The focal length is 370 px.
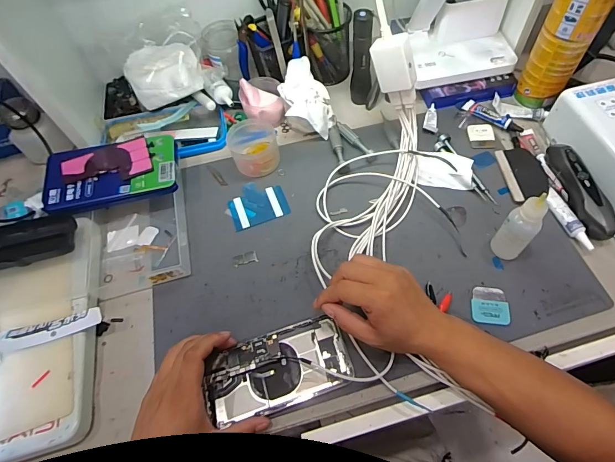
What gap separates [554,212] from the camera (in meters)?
0.438

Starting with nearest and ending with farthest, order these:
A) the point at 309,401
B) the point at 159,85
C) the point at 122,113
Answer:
1. the point at 309,401
2. the point at 159,85
3. the point at 122,113

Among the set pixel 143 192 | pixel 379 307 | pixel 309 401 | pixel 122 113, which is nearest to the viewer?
pixel 379 307

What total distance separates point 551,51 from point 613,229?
0.255 meters

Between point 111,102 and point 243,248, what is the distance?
14.89 inches

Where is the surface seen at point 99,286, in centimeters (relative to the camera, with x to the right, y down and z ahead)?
(-24.6, 6.6, 46.2)

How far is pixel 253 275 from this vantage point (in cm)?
44.9

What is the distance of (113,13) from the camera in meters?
0.586

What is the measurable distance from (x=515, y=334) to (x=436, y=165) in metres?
0.237

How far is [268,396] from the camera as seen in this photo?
1.240ft

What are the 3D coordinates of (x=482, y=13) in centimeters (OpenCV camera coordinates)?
(26.9, -33.2, 54.1)

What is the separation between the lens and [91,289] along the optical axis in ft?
1.481

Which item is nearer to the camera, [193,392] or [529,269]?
[193,392]

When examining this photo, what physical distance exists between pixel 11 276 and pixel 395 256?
45.2 cm

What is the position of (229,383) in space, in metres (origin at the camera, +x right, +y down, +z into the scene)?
(-0.079, 0.157, 0.388)

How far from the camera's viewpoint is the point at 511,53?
54.0 cm

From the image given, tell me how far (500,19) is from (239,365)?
2.040 feet

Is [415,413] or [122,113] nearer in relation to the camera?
[415,413]

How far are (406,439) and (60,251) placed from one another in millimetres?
549

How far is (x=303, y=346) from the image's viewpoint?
1.304 feet

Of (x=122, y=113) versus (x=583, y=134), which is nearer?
(x=583, y=134)

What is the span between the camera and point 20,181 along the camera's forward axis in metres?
0.586

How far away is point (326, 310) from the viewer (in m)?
0.357
